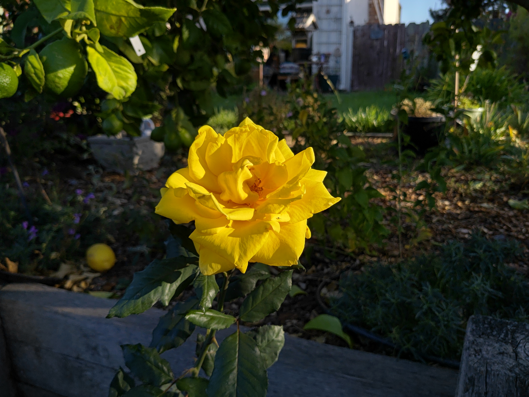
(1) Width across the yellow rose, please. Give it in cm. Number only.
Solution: 10.6
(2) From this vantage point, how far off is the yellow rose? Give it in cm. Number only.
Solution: 31.0
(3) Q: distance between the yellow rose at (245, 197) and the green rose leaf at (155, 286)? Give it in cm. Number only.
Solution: 9.8
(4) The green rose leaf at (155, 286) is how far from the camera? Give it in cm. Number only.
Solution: 35.3
